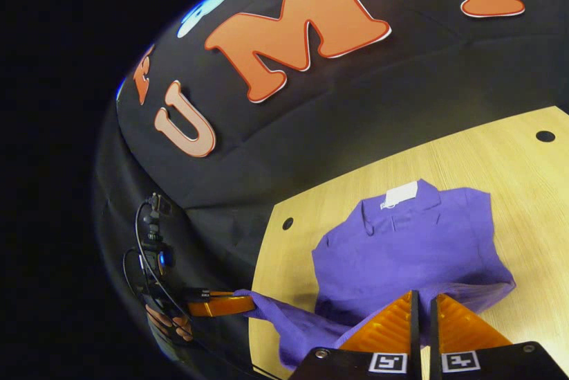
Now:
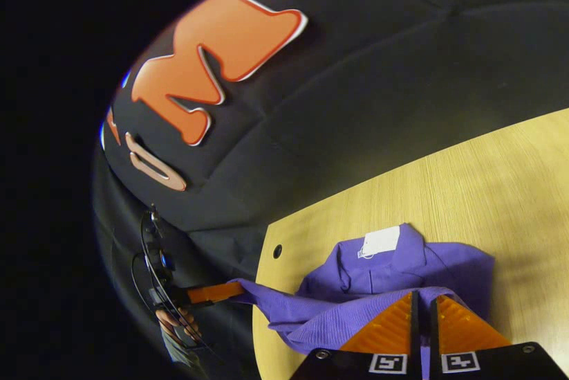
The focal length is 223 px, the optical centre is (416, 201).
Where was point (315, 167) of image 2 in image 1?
[348, 141]
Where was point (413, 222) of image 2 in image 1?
[426, 180]
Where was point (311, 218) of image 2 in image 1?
[326, 192]
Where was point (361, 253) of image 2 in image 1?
[384, 205]
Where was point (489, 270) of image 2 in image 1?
[490, 200]
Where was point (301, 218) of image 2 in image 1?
[314, 193]
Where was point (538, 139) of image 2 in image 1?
[513, 130]
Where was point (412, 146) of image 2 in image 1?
[424, 132]
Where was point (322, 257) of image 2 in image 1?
[343, 216]
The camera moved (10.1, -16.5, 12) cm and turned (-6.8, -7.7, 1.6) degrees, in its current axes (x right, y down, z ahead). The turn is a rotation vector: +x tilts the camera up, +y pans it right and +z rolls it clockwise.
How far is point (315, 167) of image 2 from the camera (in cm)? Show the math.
Match in image 1: (348, 141)
Lens distortion: too large to triangulate
Depth: about 44.1 cm
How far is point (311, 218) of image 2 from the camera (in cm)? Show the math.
Match in image 1: (326, 192)
Lens distortion: too large to triangulate
Depth: about 57.4 cm
